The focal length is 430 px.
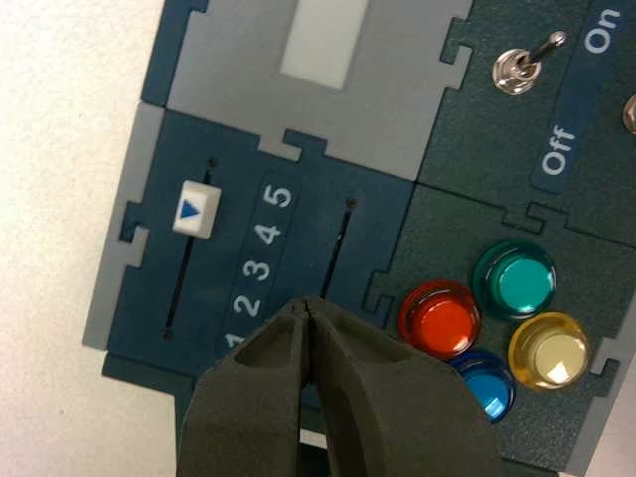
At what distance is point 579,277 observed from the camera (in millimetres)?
181

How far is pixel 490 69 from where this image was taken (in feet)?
0.550

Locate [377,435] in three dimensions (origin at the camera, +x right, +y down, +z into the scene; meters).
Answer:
(0.010, 0.033, 0.072)

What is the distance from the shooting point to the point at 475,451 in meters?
0.072

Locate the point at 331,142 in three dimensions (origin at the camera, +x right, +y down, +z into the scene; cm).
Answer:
(0.5, -3.6, 16.4)

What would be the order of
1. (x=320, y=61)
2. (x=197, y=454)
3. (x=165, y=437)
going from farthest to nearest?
1. (x=165, y=437)
2. (x=320, y=61)
3. (x=197, y=454)

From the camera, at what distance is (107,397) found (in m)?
0.252

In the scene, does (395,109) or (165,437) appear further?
(165,437)

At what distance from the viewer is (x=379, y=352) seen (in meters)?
0.095

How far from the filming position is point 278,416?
70 mm

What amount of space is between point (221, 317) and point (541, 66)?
0.155 metres

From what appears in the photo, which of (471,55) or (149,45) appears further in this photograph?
(149,45)

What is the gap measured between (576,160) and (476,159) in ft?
0.129

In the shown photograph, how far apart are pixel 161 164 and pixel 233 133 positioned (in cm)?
3.0

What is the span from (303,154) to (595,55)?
0.379 feet

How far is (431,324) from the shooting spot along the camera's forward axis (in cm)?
16.8

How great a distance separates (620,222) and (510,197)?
4.6cm

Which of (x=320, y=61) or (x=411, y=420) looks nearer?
(x=411, y=420)

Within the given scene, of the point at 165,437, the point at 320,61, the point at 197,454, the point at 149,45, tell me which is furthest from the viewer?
the point at 165,437

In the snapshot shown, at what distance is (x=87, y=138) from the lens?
23.3 centimetres

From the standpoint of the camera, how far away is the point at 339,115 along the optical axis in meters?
0.164

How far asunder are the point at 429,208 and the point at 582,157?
6.2 centimetres

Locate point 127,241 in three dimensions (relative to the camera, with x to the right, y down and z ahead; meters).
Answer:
(-0.074, 0.001, 0.160)
